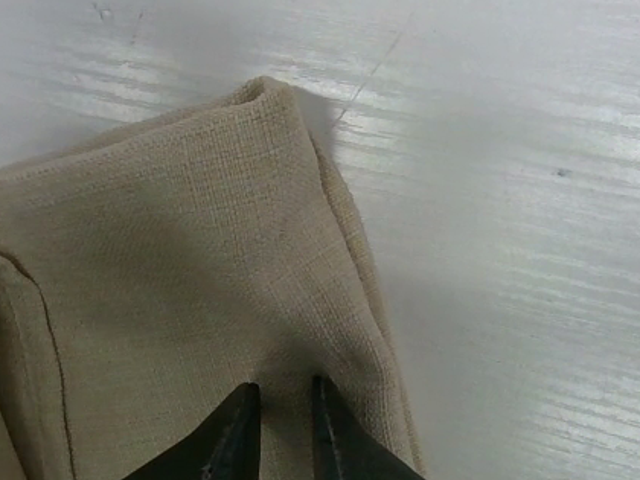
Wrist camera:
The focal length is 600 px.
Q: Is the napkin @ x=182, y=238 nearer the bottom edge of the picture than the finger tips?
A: no
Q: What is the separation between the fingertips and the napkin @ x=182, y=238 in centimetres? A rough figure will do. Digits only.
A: 5
